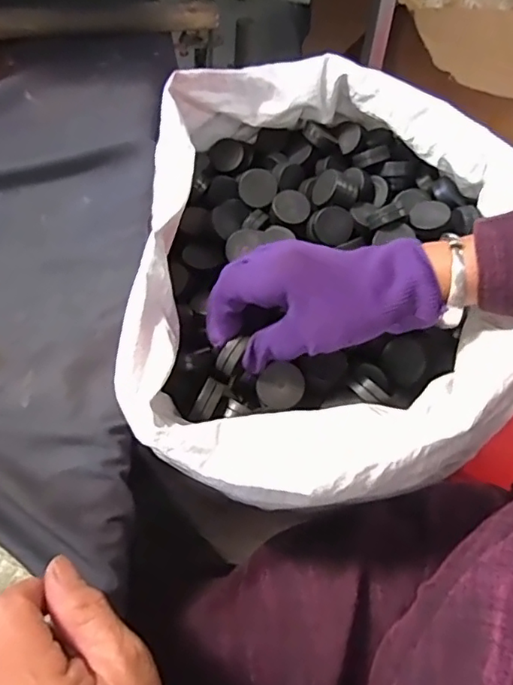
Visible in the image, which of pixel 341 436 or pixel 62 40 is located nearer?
pixel 341 436

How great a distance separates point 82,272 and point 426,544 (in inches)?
12.49

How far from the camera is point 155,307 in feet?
1.21

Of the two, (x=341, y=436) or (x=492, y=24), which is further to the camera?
(x=492, y=24)

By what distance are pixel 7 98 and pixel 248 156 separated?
22.8 centimetres

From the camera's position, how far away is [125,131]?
18.50 inches

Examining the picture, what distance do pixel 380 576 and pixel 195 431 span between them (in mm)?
181

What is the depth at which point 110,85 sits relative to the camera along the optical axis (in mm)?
510

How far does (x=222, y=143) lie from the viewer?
0.51m

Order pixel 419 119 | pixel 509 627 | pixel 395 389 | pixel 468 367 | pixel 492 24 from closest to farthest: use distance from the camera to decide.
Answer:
pixel 509 627
pixel 468 367
pixel 395 389
pixel 419 119
pixel 492 24

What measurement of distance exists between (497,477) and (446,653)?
0.46 m

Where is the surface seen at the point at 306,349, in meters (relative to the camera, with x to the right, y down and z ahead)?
(0.032, 0.003, 0.351)

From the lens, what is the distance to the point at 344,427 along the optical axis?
33.8 cm

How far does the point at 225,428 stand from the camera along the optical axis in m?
0.33

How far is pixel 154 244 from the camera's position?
372 mm

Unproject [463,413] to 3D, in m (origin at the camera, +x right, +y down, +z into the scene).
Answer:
(0.118, 0.039, 0.321)

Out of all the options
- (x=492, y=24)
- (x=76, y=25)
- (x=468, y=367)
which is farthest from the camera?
(x=492, y=24)

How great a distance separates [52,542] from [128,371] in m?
0.10

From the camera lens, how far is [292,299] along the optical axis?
33.6 centimetres

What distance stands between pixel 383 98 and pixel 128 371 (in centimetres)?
31.5

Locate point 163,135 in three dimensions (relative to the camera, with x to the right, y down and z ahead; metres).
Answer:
(-0.074, -0.165, 0.426)

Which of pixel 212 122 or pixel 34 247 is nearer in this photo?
pixel 34 247

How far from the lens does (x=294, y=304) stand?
1.108 ft
